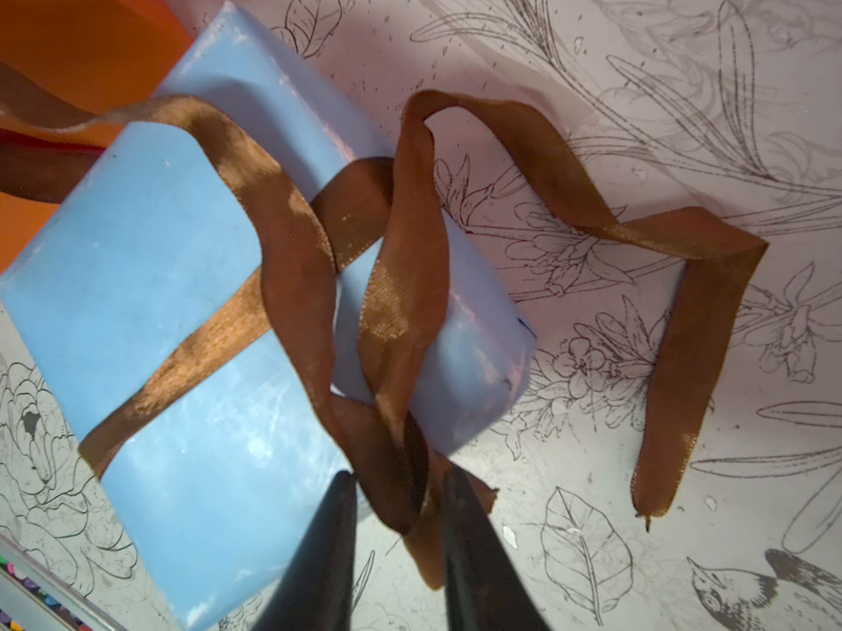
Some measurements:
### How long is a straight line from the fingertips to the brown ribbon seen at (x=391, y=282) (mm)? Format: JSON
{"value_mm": 46}

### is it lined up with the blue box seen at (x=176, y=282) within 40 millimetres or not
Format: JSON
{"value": false}

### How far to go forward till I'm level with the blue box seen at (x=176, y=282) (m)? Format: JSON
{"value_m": 0.044}

